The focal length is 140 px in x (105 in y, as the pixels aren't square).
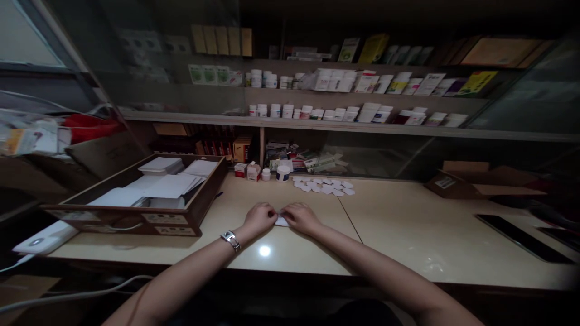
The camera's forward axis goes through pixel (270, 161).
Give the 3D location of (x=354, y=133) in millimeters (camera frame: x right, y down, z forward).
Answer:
(535, -235, 911)

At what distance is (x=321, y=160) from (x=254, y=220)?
42.0 centimetres

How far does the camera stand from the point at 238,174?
0.615 meters

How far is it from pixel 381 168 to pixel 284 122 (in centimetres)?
60.7

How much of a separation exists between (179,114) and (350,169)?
0.761 meters

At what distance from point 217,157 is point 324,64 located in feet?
1.997

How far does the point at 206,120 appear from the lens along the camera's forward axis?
1.634ft

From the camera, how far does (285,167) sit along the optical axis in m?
0.573

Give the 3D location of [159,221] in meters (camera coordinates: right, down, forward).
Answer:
(-0.248, 0.178, 0.323)

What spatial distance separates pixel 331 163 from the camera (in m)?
0.635

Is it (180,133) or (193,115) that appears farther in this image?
(180,133)

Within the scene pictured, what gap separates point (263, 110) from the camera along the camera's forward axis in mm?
498

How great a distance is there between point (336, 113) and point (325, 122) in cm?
6.3

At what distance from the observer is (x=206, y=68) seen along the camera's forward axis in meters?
0.477

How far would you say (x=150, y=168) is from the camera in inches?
20.40

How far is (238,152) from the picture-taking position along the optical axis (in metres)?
0.697

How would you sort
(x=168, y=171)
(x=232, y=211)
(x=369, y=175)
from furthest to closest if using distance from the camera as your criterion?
(x=369, y=175), (x=168, y=171), (x=232, y=211)

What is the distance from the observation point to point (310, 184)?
59.3cm

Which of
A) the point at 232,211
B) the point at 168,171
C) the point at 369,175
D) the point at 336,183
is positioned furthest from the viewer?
the point at 369,175

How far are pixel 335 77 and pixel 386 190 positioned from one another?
0.587 m

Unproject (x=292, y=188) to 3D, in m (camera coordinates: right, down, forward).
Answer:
(0.089, 0.143, 0.568)

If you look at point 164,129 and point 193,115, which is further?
point 164,129

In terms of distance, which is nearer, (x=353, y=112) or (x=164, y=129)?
(x=353, y=112)
